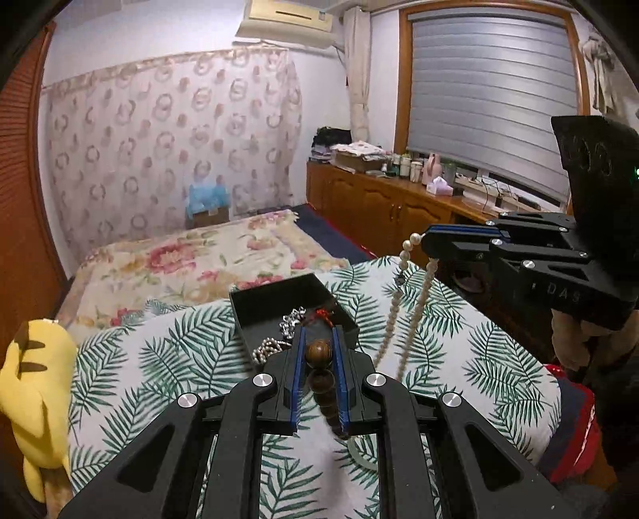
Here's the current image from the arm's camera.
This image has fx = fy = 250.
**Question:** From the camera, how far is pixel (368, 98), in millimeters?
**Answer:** 1813 millimeters.

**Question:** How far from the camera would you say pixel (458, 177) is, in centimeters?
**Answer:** 146.4 centimeters.

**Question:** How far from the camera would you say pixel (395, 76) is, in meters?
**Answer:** 1.516 meters.

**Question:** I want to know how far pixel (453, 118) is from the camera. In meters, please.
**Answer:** 1.346 meters.

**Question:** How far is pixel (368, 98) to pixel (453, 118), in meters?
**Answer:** 0.854 meters.

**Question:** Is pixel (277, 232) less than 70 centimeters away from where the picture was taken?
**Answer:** No.

